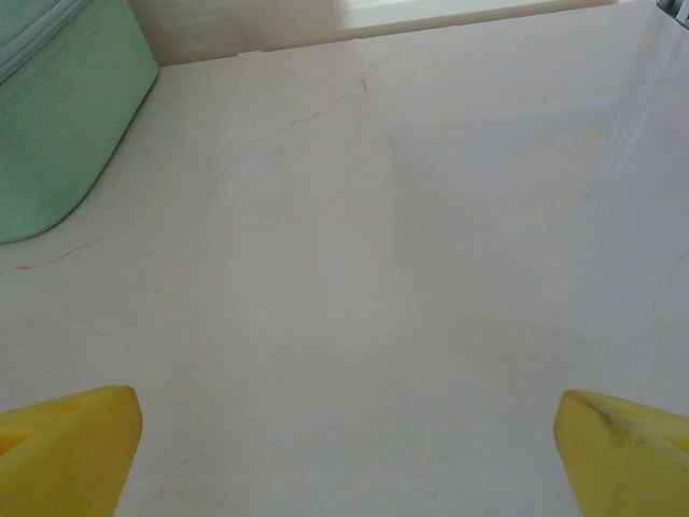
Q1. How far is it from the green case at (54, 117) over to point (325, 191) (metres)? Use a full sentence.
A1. The estimated distance from point (325, 191) to the green case at (54, 117) is 0.165 m.

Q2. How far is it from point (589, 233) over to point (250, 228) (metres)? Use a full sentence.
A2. The estimated distance from point (250, 228) to point (589, 233) is 0.174 m.

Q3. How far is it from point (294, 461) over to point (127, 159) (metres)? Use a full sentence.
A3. The estimated distance from point (127, 159) to point (294, 461) is 0.239 m.

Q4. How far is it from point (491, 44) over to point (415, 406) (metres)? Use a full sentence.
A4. The estimated distance from point (415, 406) to point (491, 44) is 0.298 m.

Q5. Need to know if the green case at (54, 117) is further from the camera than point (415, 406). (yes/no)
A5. yes

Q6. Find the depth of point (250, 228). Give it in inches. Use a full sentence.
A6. In camera coordinates, point (250, 228) has a depth of 9.2 in.

